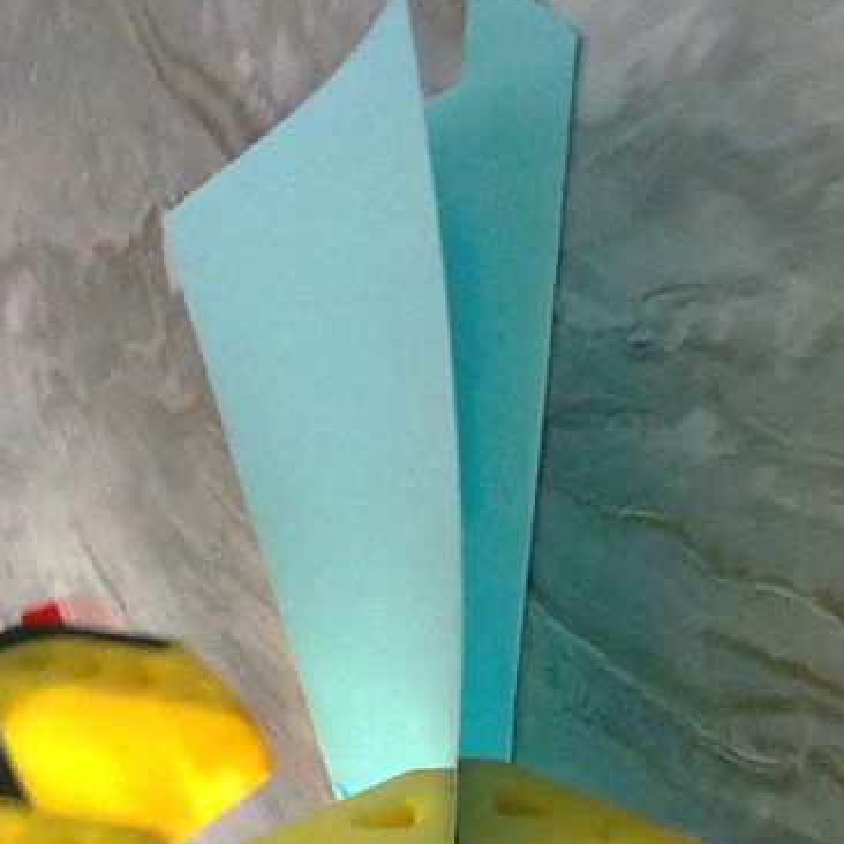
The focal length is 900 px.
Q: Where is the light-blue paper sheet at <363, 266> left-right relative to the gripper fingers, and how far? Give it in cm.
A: Left: 1.2 centimetres
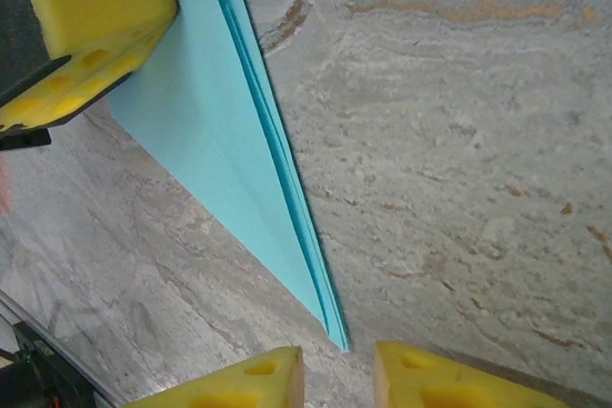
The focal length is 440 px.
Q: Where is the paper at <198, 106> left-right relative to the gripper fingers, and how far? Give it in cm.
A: Left: 4.5 centimetres
